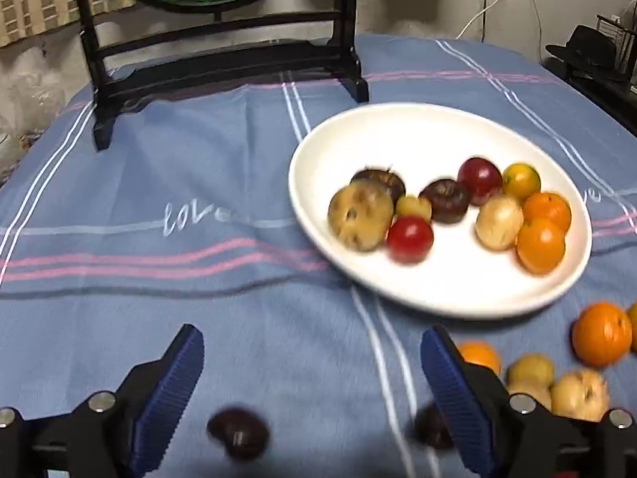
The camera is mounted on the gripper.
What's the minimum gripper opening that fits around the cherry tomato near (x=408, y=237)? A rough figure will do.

0.03 m

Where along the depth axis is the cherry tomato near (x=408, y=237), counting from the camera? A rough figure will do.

0.23 m

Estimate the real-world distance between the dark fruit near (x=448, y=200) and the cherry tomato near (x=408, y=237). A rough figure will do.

0.06 m

